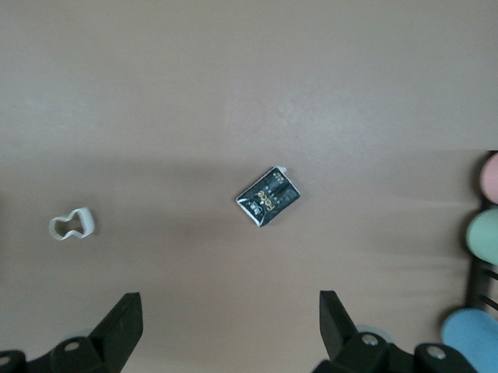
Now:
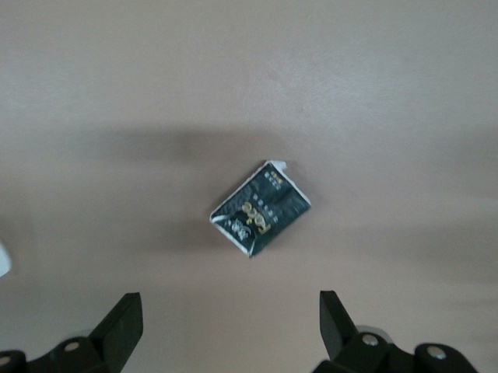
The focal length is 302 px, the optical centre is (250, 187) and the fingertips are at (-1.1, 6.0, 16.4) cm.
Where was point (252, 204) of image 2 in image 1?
[264, 192]
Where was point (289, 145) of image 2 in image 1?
[288, 158]
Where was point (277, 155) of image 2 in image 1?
[280, 164]
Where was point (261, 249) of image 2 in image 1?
[268, 221]
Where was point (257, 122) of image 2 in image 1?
[269, 142]
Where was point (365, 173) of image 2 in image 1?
[335, 178]
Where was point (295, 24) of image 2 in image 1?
[296, 86]
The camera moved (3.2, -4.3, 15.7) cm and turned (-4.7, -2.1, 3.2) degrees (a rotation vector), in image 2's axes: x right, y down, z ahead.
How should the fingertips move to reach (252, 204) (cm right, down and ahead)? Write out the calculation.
Match in image 1: (264, 192)
Lens distortion: small
Without the rotation = (264, 192) rotated by (4.7, 2.1, -3.2) degrees = (275, 166)
Parallax in y = 166 - 204 = -38 px
Pixels from centre = 166 - 187 = -21 px
Depth = (focal length × move down - pixels from centre × move ahead) / parallax = (302 × (-4.3) - (-21) × 15.7) / (-38) = (-1298.6 - (-329.7)) / (-38) = -968.9 / (-38) = 25.5 cm
Right of the camera = (x - centre x) × depth / focal length = (252 - 250) × 25.5 / 302 = 0.2 cm
Down from the camera = (y - centre y) × depth / focal length = (204 - 187) × 25.5 / 302 = 1.4 cm
From the fingertips = (right, down, depth) - fingertips = (0.2, 1.4, 25.5) - (-1.1, 6.0, 16.4) = (1.3, -4.6, 9.1) cm
Between the fingers? no
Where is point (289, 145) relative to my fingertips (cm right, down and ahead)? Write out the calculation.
Match in image 1: (288, 158)
Lens distortion: small
Without the rotation = (288, 158) rotated by (4.7, 2.1, -3.2) degrees = (297, 130)
Parallax in y = 130 - 145 = -15 px
Pixels from centre = 130 - 187 = -57 px
Depth = (focal length × move down - pixels from centre × move ahead) / parallax = (302 × (-4.3) - (-57) × 15.7) / (-15) = (-1298.6 - (-894.9)) / (-15) = -403.7 / (-15) = 26.9 cm
Right of the camera = (x - centre x) × depth / focal length = (289 - 250) × 26.9 / 302 = 3.5 cm
Down from the camera = (y - centre y) × depth / focal length = (145 - 187) × 26.9 / 302 = -3.7 cm
From the fingertips = (right, down, depth) - fingertips = (3.5, -3.7, 26.9) - (-1.1, 6.0, 16.4) = (4.6, -9.7, 10.5) cm
Between the fingers? no
